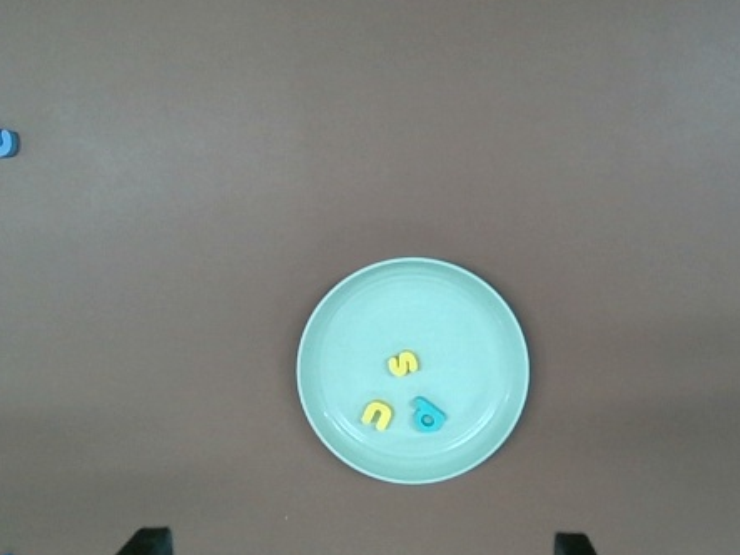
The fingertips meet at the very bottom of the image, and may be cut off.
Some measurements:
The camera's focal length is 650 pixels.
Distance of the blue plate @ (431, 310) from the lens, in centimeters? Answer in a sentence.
The blue plate @ (431, 310) has a depth from the camera of 56.2 centimeters.
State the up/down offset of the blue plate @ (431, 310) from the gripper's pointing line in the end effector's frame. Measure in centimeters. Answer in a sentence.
In the gripper frame, the vertical correction needed to align with the blue plate @ (431, 310) is 1.5 centimeters up.
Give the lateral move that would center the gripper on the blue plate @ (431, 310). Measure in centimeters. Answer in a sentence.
Centering the tool tip on the blue plate @ (431, 310) calls for a sideways translation of 3.2 centimeters right.
